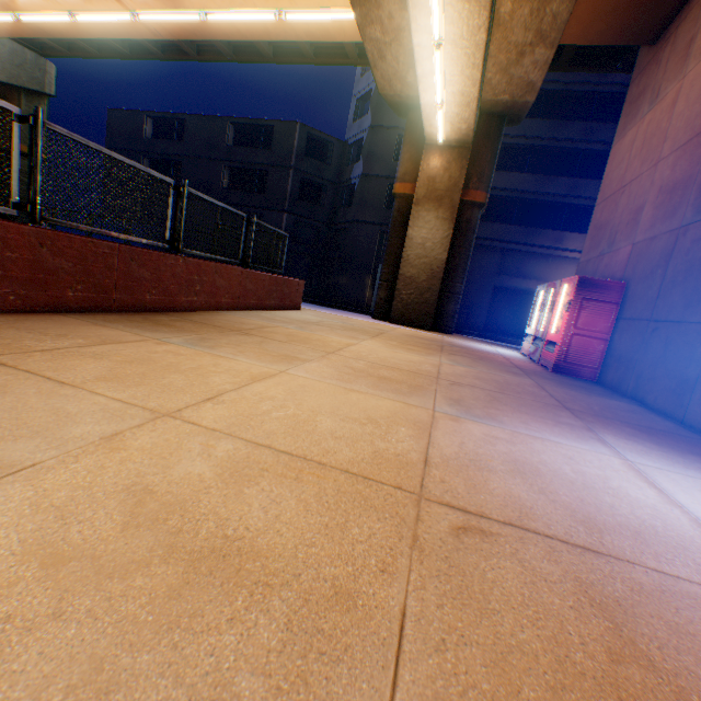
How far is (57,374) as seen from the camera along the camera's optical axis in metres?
2.33

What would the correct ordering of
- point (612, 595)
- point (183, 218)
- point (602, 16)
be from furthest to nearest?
point (602, 16)
point (183, 218)
point (612, 595)

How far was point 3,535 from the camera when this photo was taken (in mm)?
1042

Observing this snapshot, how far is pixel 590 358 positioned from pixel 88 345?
327 inches

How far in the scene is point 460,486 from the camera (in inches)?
72.4

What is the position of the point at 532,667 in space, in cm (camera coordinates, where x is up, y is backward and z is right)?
(-85, -94, 49)

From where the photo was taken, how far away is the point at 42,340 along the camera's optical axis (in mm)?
3014

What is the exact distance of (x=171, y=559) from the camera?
1.07 meters

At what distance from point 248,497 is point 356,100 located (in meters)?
30.0

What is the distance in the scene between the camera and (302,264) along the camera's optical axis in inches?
1064

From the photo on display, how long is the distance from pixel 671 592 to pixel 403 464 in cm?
116

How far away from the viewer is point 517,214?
21.9 metres

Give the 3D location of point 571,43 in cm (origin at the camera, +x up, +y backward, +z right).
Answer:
(742, -846, 533)

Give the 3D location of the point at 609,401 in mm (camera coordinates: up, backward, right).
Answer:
(-757, -5207, 3848)

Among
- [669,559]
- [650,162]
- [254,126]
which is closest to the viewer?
[669,559]

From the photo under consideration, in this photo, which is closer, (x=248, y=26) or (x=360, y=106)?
(x=248, y=26)

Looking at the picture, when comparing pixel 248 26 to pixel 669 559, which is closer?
pixel 669 559

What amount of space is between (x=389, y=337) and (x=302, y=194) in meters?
21.7

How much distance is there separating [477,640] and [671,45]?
37.0 feet

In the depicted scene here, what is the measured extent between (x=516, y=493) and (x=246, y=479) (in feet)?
4.60

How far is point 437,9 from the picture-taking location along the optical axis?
6324 millimetres

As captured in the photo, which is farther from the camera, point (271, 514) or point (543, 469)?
point (543, 469)

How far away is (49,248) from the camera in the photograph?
396cm
